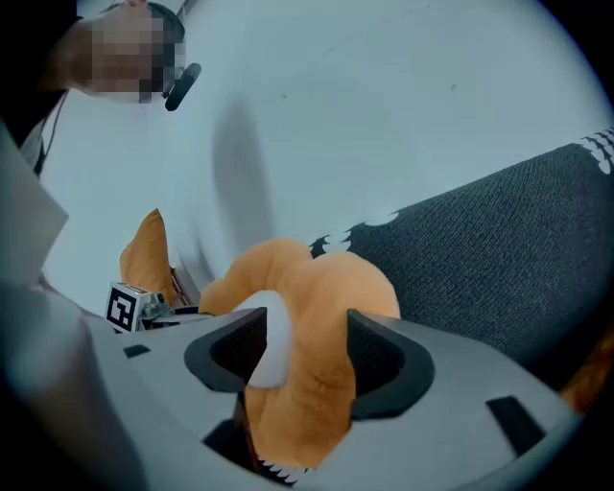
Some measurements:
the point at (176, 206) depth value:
58 centimeters
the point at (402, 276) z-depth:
13 centimeters
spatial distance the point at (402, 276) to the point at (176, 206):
92 centimeters
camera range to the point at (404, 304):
13 centimeters
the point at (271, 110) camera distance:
21 centimeters
